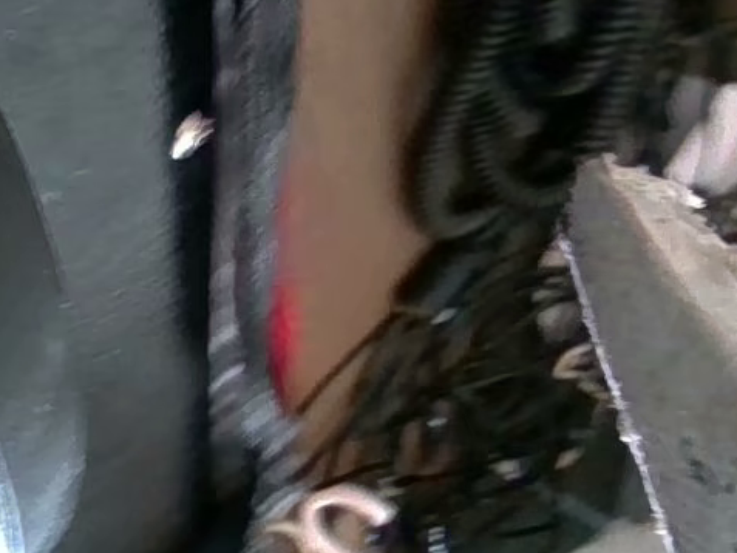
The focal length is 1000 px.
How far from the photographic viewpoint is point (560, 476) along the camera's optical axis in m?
0.799

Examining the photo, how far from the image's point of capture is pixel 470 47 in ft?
1.785

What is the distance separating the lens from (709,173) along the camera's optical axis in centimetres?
85.9

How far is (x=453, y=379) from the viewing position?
80.0 cm

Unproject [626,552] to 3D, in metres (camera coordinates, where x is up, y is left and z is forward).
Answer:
(-0.181, -0.162, 0.706)

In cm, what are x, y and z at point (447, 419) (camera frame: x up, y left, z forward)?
(-11.3, -5.7, 81.7)

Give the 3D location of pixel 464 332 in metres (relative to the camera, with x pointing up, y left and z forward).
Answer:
(-0.041, -0.065, 0.762)

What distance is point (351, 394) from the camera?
711mm

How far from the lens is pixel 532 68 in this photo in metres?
0.575

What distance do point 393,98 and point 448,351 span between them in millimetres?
273

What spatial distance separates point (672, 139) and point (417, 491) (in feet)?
1.097

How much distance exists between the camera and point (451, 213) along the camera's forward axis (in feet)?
2.134

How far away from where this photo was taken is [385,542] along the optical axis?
77.8 centimetres

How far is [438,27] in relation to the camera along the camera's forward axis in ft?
1.779

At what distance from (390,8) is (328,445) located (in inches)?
13.29
